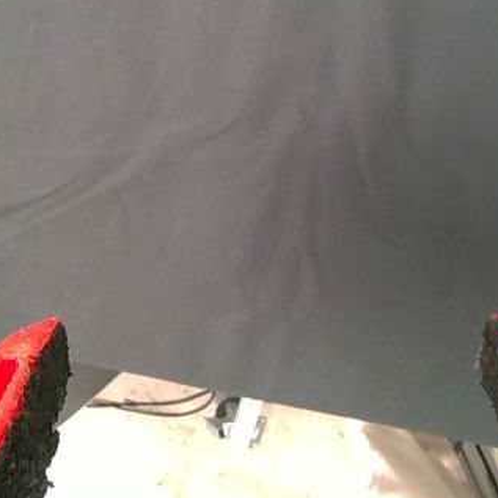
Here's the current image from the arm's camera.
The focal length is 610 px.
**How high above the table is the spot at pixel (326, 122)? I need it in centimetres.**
0.0 cm.

